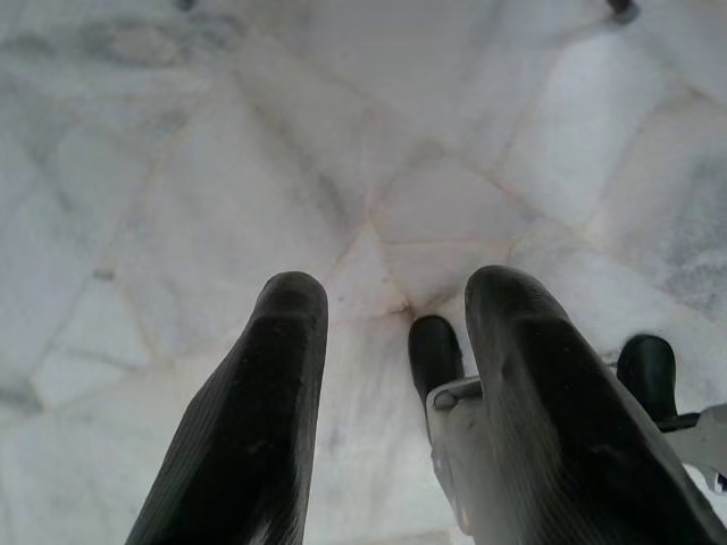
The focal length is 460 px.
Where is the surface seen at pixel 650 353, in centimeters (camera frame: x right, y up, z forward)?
(38.0, -11.0, 61.6)

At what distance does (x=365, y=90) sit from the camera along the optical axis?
0.658 metres

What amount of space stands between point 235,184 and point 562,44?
503 mm

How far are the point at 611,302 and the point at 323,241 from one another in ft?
1.349

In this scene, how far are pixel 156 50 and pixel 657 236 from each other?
2.539 ft

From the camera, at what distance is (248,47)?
674 millimetres

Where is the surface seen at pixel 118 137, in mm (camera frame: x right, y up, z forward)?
(-379, 204, 691)

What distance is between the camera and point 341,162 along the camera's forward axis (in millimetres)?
660

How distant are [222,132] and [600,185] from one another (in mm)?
545

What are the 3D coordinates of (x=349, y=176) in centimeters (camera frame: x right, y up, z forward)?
(-2.8, 13.7, 65.9)

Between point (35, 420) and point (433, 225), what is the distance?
67.5 centimetres

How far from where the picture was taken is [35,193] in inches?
27.63

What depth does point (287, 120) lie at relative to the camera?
2.190 ft

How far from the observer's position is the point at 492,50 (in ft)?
2.109

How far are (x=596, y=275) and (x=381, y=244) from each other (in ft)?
0.989

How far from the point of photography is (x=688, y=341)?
24.56 inches

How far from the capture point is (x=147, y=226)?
2.245 feet

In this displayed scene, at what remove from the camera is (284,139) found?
66.8 centimetres
